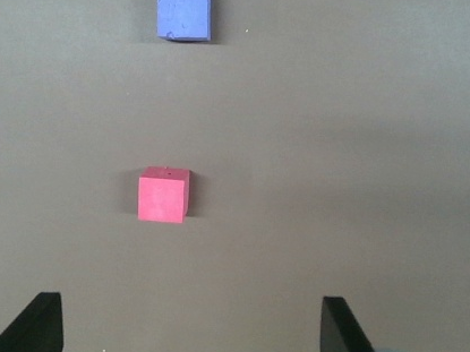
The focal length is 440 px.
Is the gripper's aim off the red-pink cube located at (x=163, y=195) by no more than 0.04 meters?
No

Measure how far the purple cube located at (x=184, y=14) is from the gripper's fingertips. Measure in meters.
0.432 meters

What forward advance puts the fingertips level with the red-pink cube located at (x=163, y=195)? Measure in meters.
0.412 meters

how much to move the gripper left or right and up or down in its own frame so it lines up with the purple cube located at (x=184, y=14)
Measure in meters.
0.033 meters to the left; 0.199 meters up

